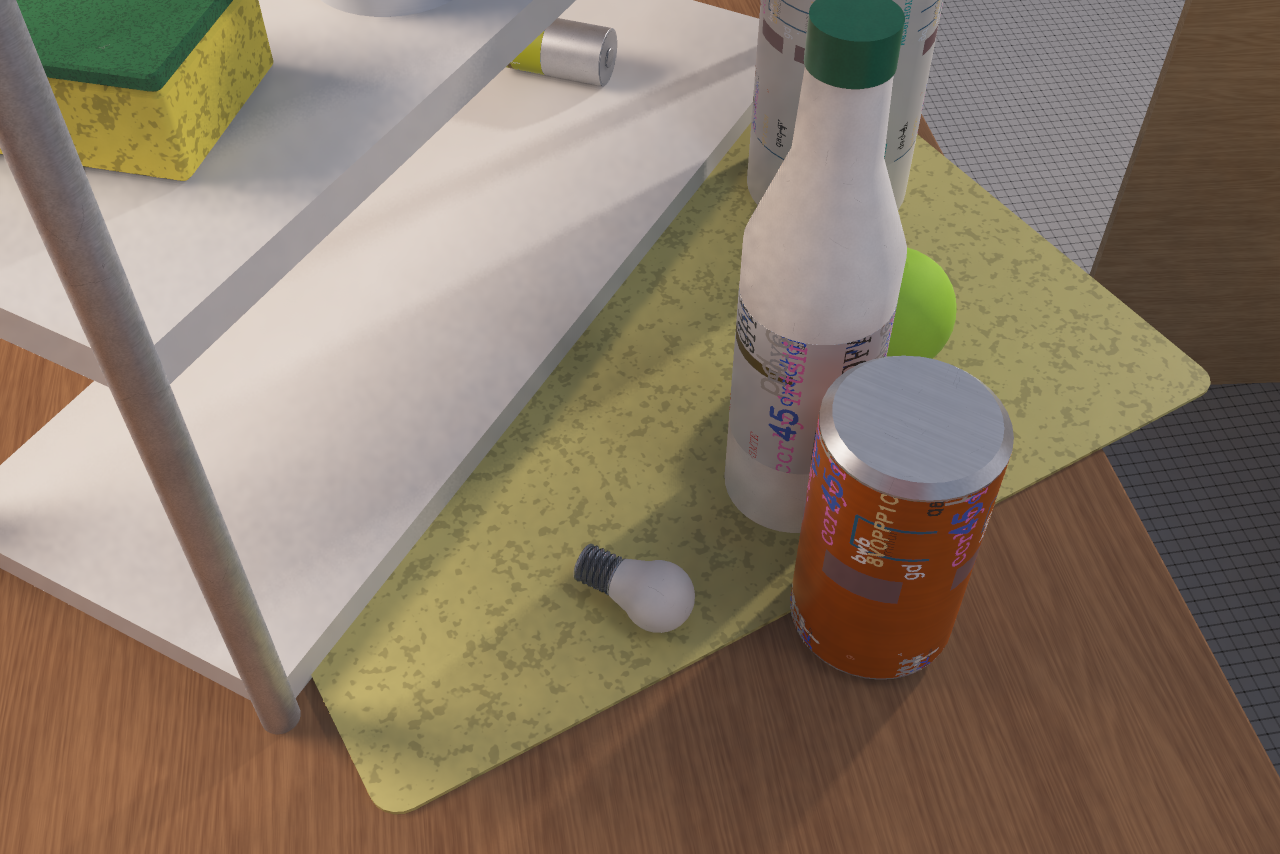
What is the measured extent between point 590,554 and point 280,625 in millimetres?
126

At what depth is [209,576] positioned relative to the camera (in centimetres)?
41.7

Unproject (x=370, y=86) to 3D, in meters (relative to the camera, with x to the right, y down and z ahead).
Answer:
(-0.092, -0.117, 0.442)

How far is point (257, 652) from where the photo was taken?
1.493ft

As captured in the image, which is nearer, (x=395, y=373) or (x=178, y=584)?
(x=178, y=584)

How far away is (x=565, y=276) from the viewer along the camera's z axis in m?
0.645

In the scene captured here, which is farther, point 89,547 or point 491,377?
point 491,377

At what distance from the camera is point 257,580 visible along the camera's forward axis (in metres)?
0.524

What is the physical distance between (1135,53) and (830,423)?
7.372ft

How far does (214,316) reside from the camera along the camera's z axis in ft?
1.242

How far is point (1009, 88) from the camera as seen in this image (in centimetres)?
232.2

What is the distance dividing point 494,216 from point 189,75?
28.8 centimetres

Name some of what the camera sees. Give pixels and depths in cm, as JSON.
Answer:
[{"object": "bottle", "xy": [816, 260], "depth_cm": 44.8}, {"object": "bulb", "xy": [639, 587], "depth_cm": 50.8}]

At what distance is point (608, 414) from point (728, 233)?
0.144m

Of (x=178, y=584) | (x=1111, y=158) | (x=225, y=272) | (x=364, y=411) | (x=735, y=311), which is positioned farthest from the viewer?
(x=1111, y=158)

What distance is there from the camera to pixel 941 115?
2268 mm

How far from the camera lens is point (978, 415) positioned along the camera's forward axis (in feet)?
1.440

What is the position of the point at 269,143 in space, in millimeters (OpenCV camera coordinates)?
(-121, -92, 420)
